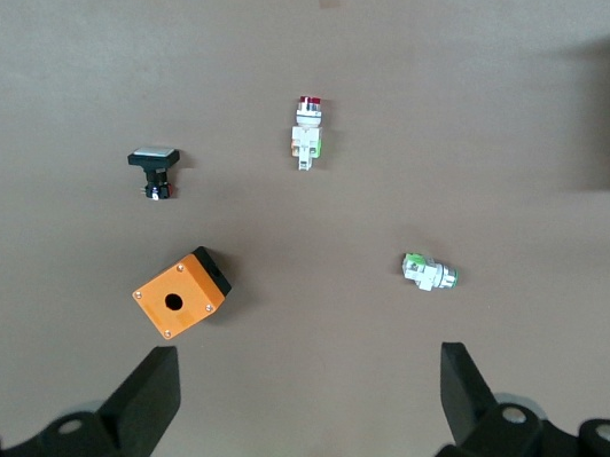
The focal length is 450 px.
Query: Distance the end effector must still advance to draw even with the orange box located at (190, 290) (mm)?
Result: 346
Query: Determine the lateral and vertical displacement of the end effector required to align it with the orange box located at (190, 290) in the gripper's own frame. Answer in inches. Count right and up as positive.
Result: (-6.5, -3.5)
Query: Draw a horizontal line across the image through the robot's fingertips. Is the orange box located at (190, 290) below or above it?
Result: above
